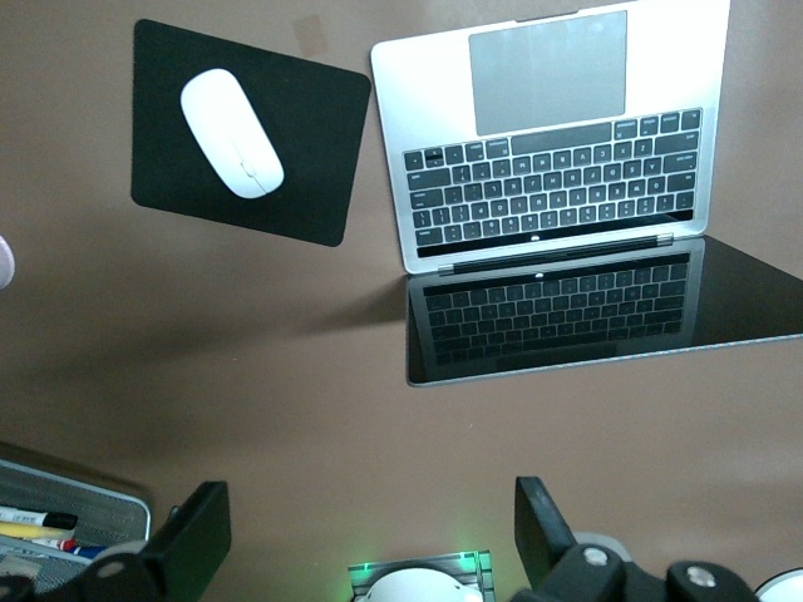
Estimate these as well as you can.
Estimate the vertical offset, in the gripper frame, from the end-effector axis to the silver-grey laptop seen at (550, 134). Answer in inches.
7.6 inches up
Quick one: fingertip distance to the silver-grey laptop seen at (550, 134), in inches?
about 15.0 inches
